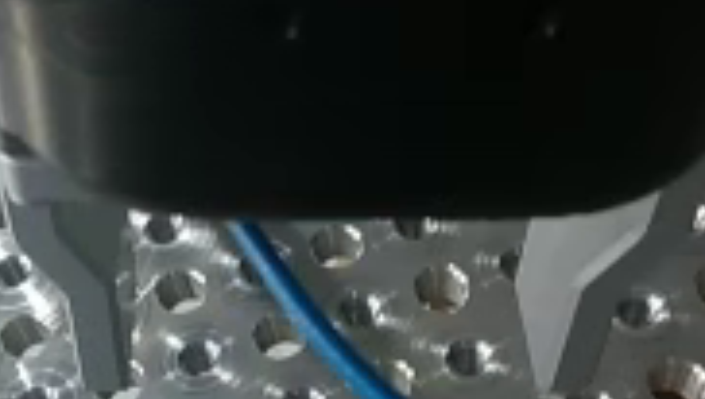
**Check whether the distance from the camera to the surface at (203,296) exceeds 20 inches. Answer yes or no.**
no

**From this vantage point, how far off is the surface at (60,338)? Measure in inches.**
7.8 inches

**How long would a straight line from the surface at (9,354) to the surface at (60,338) be? Measure in inches.**
0.4 inches

**How far into the scene is the surface at (9,354), counting from the camera? Measure in inches.**
7.8 inches

**What is the distance between the surface at (366,300) and the surface at (501,385), measured point to point? Measure in inches.**
1.1 inches

**How far from the camera would you say the surface at (32,307) is? Measure in inches.**
8.0 inches

